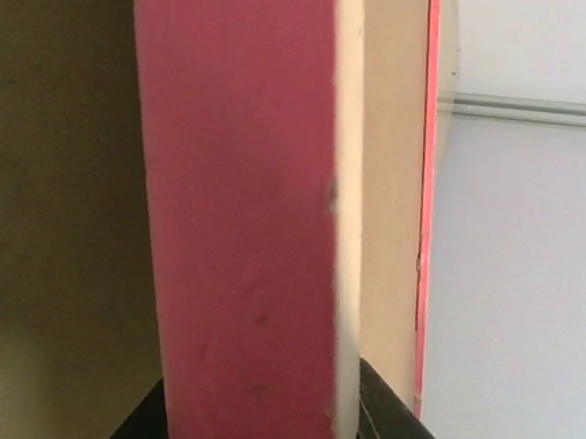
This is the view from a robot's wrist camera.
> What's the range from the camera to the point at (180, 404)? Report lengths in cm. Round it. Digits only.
6
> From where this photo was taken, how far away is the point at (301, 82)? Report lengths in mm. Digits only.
54
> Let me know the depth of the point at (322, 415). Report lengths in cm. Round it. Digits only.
6
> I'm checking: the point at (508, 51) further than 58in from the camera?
No
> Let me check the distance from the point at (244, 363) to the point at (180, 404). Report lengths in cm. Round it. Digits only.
1
